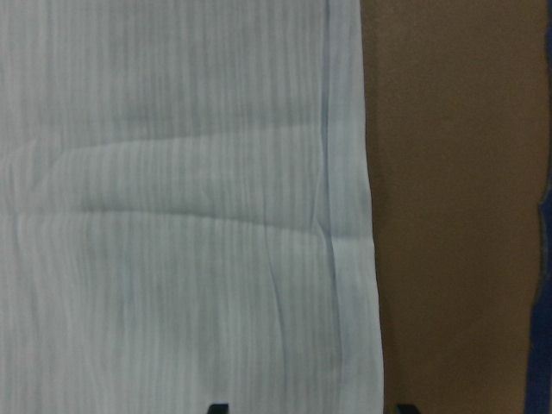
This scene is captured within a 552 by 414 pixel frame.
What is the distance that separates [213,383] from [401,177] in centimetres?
11.4

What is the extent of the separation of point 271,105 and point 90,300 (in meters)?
0.110

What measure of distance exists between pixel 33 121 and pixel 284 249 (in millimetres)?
119

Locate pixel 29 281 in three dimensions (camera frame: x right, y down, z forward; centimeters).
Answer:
(-10.3, 3.2, 16.6)

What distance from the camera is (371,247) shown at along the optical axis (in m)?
0.163

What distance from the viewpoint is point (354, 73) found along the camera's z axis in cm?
16.4

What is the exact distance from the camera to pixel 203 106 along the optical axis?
6.55 inches

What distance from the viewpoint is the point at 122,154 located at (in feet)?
0.545

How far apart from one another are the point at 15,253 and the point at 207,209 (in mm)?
83

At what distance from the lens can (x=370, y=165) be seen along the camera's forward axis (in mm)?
165

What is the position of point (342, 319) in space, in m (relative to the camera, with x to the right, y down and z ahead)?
(0.027, 0.046, 0.163)

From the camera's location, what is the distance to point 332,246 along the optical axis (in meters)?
0.162

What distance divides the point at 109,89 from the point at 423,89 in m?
0.131

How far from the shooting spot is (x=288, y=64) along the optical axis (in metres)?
0.166

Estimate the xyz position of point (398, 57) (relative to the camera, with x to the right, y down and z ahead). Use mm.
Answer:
(50, -62, 165)

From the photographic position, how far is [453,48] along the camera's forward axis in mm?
165

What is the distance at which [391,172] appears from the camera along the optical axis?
0.539 ft
